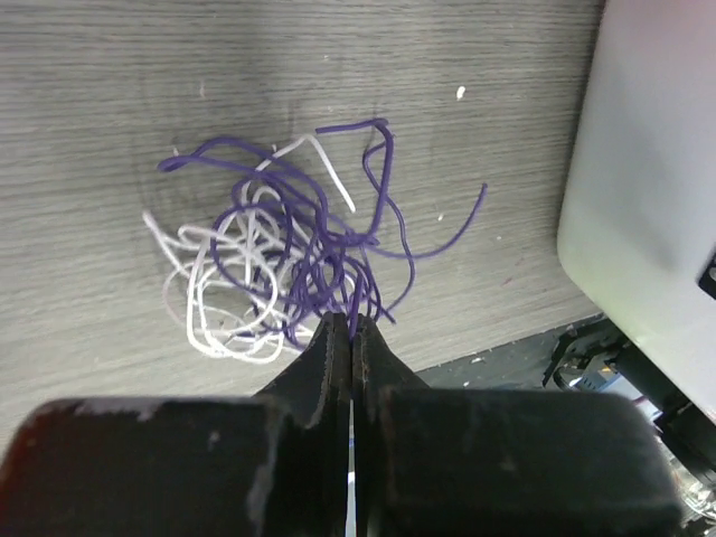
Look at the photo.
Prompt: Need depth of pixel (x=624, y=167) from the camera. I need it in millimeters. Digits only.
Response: 188

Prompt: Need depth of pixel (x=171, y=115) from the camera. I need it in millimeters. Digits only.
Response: 141

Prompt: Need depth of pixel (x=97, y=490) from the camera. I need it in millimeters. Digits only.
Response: 30

